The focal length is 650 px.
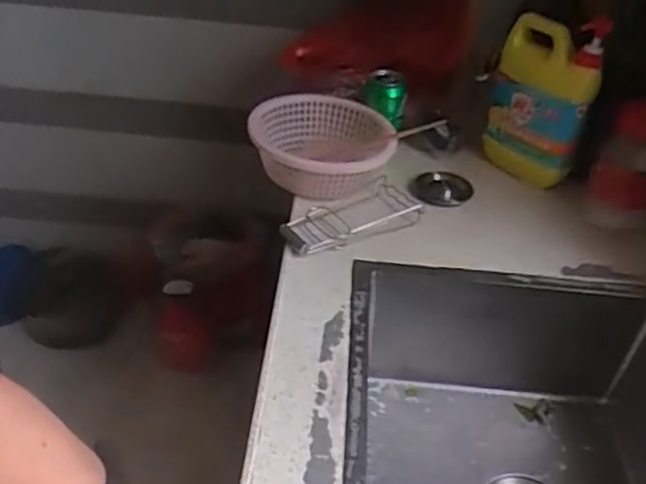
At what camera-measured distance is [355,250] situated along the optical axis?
2.610ft

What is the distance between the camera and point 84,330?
173.5 centimetres

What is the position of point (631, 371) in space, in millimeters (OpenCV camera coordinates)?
(394, 165, 829)

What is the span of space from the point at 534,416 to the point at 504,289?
204 mm

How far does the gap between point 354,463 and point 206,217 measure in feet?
3.60

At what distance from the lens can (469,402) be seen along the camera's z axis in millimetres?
866

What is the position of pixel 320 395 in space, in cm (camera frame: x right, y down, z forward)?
(-0.2, 15.0, 63.5)

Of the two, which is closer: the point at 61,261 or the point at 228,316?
the point at 228,316

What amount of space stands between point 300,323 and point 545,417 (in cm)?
39.1

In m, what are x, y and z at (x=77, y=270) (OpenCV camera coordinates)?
(-0.656, 0.076, 1.739)

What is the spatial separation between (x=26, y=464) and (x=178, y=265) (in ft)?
3.66

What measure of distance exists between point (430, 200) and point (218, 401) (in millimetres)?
970

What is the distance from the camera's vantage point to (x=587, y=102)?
0.84 m

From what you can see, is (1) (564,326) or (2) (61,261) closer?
(1) (564,326)

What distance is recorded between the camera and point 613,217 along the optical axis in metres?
0.88

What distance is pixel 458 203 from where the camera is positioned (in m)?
0.88

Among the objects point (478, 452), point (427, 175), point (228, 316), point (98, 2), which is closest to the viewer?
point (478, 452)

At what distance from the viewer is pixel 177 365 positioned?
166.9 cm

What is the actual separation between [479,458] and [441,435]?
2.11 inches

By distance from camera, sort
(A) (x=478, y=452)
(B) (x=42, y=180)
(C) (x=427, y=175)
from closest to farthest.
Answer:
(A) (x=478, y=452), (C) (x=427, y=175), (B) (x=42, y=180)

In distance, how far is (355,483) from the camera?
1.869ft

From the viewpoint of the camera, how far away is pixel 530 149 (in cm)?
90.6

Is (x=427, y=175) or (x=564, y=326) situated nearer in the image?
(x=564, y=326)
